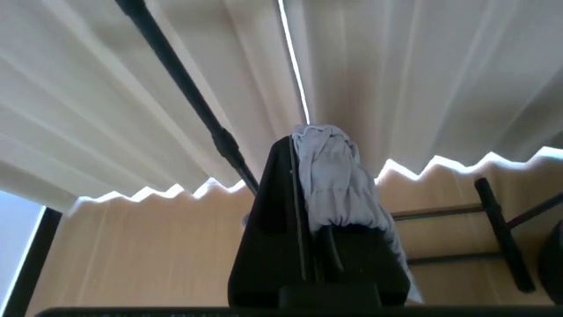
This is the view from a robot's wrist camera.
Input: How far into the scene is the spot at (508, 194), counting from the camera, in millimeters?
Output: 1049 mm
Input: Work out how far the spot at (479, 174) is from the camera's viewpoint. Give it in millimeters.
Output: 1104 mm
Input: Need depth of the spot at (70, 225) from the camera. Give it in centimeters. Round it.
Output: 145 cm
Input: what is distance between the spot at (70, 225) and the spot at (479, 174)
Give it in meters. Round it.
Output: 1.88 m
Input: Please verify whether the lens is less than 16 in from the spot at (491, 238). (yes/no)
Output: no
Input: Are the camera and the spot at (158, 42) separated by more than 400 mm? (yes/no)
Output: no
